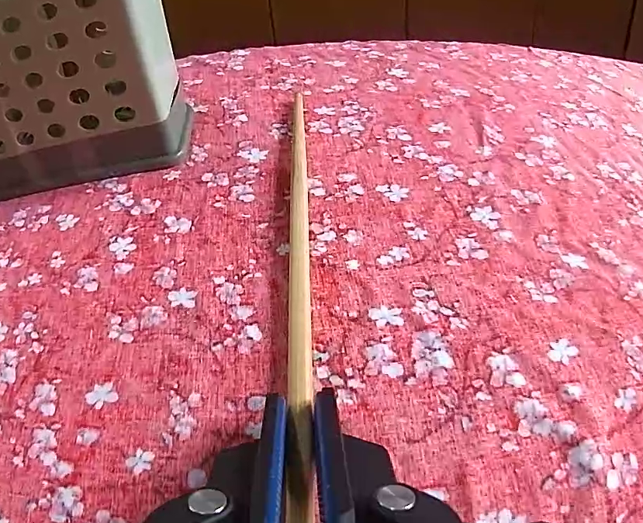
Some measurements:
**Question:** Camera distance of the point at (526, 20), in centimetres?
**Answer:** ~123.3 cm

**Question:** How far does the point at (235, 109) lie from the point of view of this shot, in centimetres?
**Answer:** ~24.7 cm

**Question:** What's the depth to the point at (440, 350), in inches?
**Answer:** ~5.5 in

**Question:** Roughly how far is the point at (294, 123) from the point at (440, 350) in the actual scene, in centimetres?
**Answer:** ~13.4 cm

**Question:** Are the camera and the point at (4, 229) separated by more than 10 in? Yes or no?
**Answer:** no

